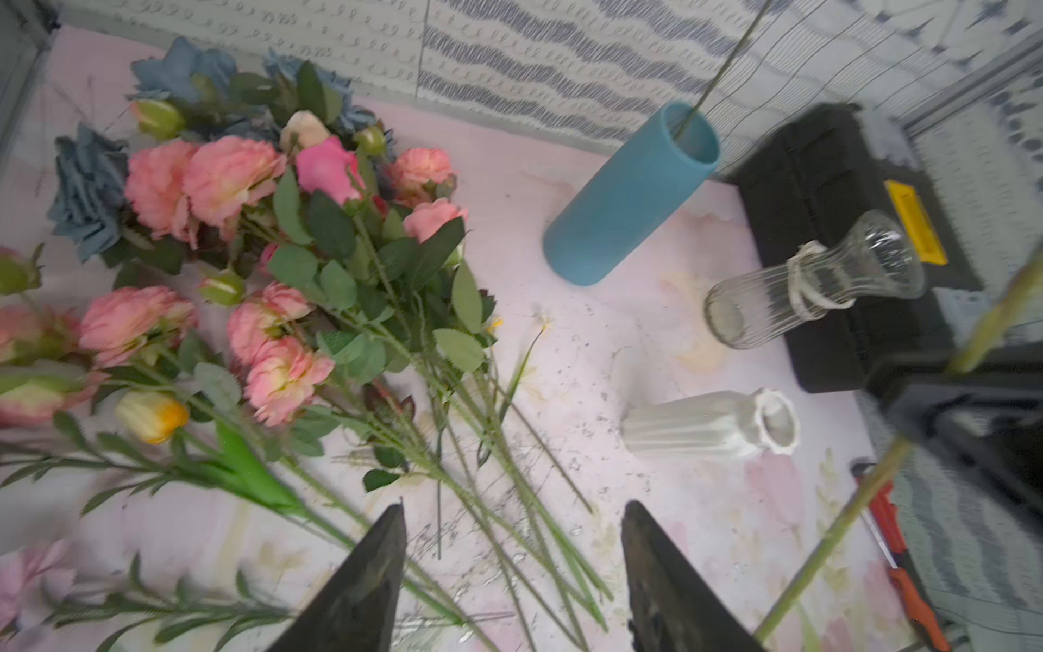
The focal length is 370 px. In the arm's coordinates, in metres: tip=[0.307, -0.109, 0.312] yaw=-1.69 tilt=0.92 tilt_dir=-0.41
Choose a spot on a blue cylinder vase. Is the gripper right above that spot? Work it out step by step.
Blue cylinder vase: pixel (632, 192)
Where the gripper would land: (405, 494)
Offset right in the picture: about 0.168 m
Offset up in the picture: about 0.249 m
Picture right, in the arm's axes = (cos(yaw), sin(yaw)) = (cos(-1.69), sin(-1.69)) = (-0.119, -0.993)
Picture up, in the arm's axes = (-sin(yaw), cos(yaw)) = (0.993, -0.119)
Move = offset right * picture right + offset up * picture up = 0.168 * (-0.119, -0.993) + 0.249 * (0.993, -0.119) = (0.227, -0.196) m
Goal = tip + move = (0.307, -0.109) + (0.227, -0.196) = (0.534, -0.305) m
Length of the move = sqrt(0.227^2 + (-0.196)^2) = 0.300 m
Lined up (within 0.02 m)? 0.300 >= 0.02, so no
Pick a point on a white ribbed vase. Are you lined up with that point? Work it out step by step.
White ribbed vase: pixel (711, 422)
Where the gripper would land: (405, 494)
Offset right in the picture: about 0.250 m
Offset up in the picture: about 0.055 m
Picture right, in the arm's axes = (cos(yaw), sin(yaw)) = (cos(-1.69), sin(-1.69)) = (-0.119, -0.993)
Picture up, in the arm's axes = (-sin(yaw), cos(yaw)) = (0.993, -0.119)
Move = offset right * picture right + offset up * picture up = 0.250 * (-0.119, -0.993) + 0.055 * (0.993, -0.119) = (0.025, -0.255) m
Goal = tip + move = (0.307, -0.109) + (0.025, -0.255) = (0.332, -0.364) m
Length of the move = sqrt(0.025^2 + (-0.255)^2) = 0.256 m
Lined up (within 0.02 m)? 0.256 >= 0.02, so no
